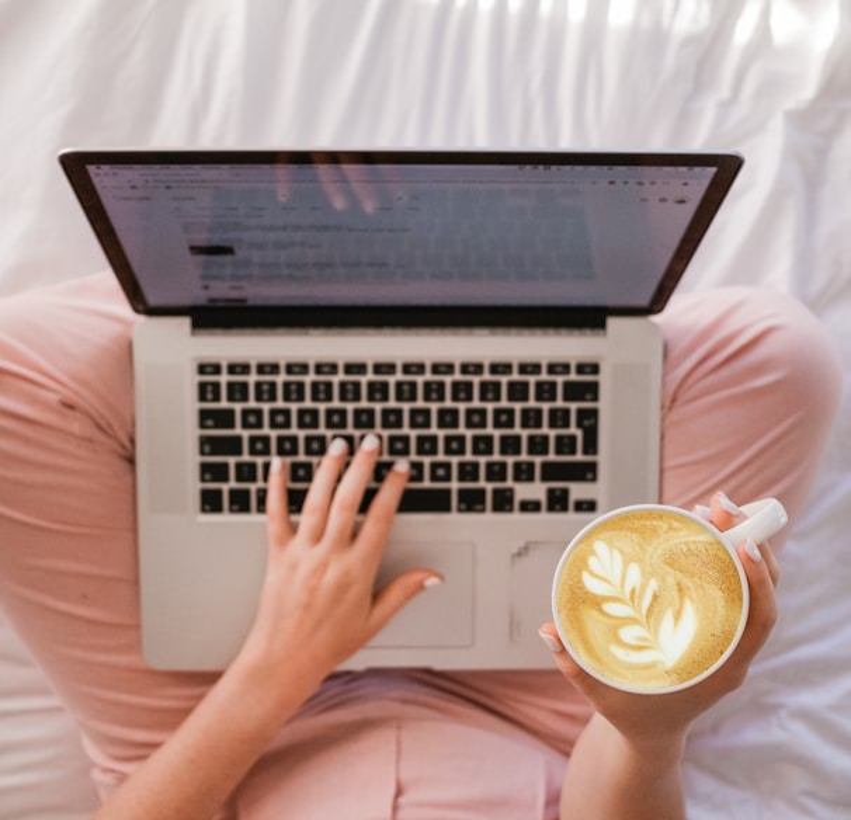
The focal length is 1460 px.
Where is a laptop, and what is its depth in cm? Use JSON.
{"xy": [398, 358], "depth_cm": 95.9}
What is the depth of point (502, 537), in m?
0.973
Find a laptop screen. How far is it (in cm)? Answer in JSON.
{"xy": [398, 225], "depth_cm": 90.1}
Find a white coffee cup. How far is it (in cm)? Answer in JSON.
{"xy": [656, 594], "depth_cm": 75.8}
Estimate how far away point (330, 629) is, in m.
0.957
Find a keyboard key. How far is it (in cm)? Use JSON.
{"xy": [568, 471], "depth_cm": 96.7}
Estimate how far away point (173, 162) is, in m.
0.852
